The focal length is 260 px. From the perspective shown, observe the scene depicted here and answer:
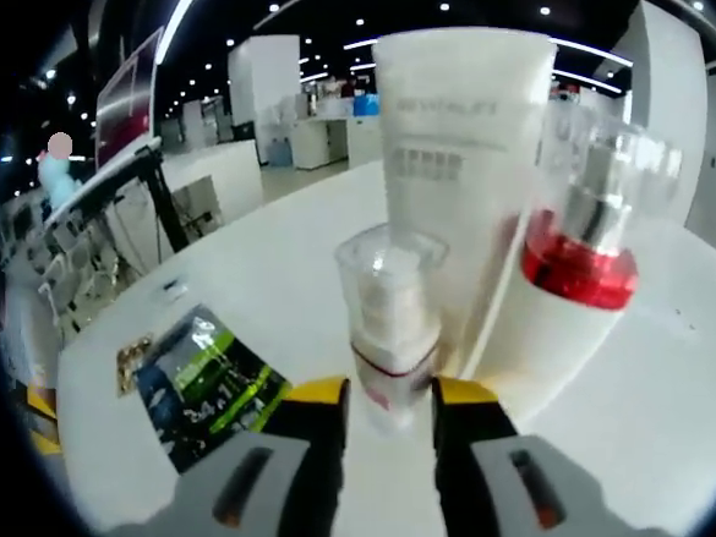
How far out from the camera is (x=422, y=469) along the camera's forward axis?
10.9 cm

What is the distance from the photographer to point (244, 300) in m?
0.243

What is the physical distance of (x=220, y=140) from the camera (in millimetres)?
4444

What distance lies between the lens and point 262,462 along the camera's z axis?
4.9 cm

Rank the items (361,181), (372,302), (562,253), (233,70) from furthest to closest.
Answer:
(233,70), (361,181), (372,302), (562,253)

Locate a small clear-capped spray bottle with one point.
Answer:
(389,314)

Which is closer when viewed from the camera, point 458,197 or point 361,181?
point 458,197

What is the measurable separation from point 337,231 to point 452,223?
0.268 metres

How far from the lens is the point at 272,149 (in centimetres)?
382.4

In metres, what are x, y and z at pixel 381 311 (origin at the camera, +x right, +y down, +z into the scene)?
(0.007, 0.012, 0.073)

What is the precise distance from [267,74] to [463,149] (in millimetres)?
4710

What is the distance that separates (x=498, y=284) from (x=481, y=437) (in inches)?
1.94

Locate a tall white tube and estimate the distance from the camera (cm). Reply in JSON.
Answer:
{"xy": [468, 163], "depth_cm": 6.3}

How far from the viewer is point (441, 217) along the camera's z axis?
76 millimetres

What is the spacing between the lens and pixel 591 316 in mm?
47

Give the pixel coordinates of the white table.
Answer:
(665, 382)

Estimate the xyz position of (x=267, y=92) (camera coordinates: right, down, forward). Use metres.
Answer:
(-1.594, -2.874, 3.323)

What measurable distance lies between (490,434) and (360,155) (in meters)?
2.943

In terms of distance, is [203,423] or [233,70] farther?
[233,70]

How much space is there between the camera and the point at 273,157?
152.76 inches
